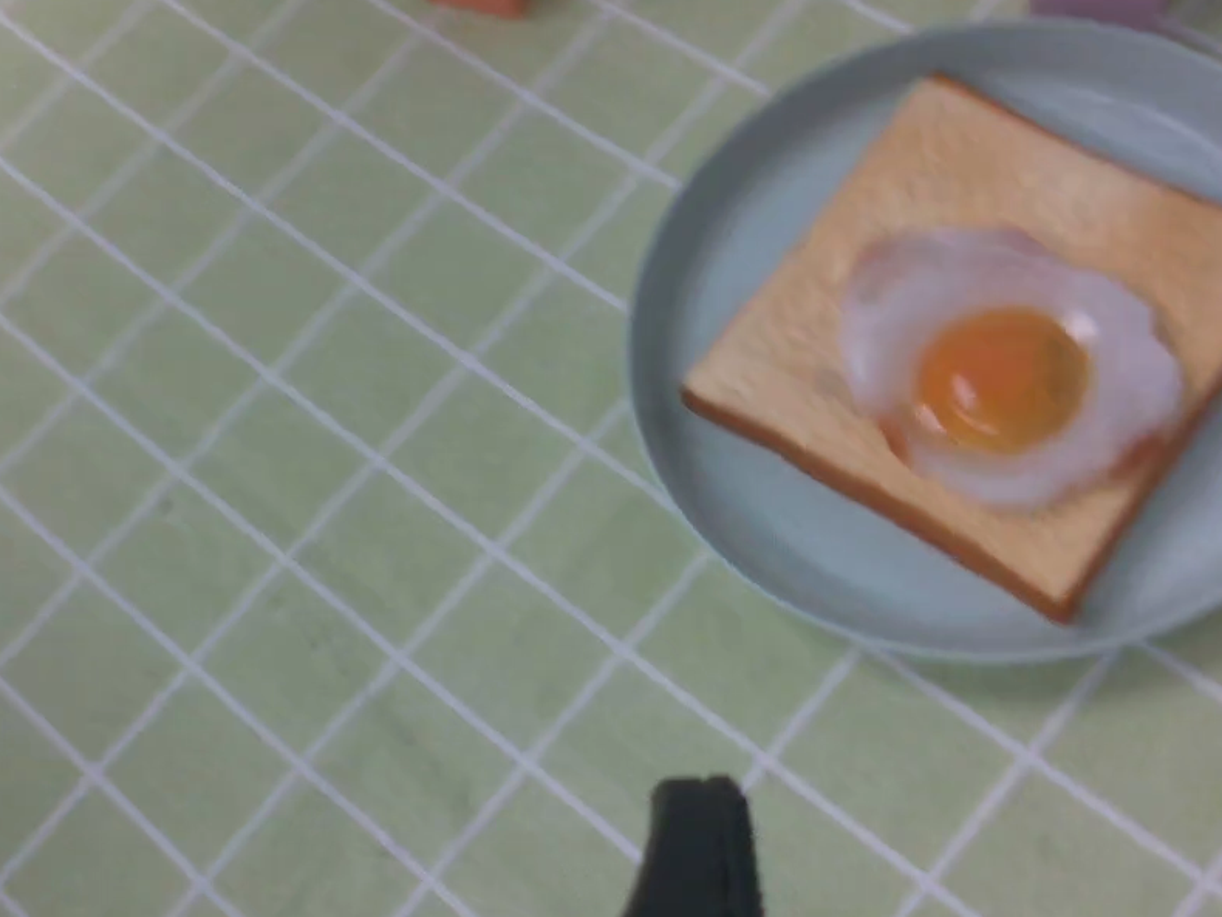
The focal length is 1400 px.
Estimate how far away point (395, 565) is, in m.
0.394
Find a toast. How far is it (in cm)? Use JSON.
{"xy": [965, 167], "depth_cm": 37.9}
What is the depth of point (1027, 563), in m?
0.338
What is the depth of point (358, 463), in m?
0.408
